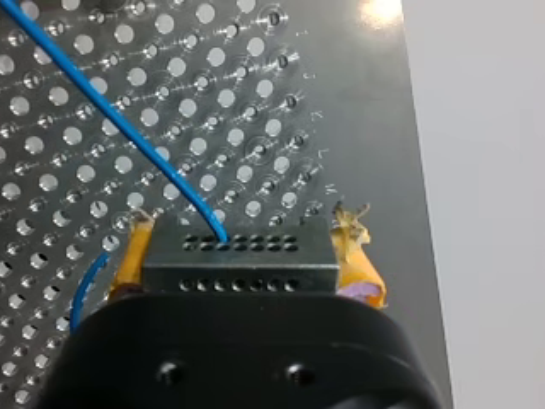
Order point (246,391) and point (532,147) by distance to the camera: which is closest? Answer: point (246,391)
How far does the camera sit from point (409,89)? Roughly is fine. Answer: about 0.30 m
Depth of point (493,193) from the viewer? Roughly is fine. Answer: about 0.33 m
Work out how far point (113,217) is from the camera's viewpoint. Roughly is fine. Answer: about 0.29 m
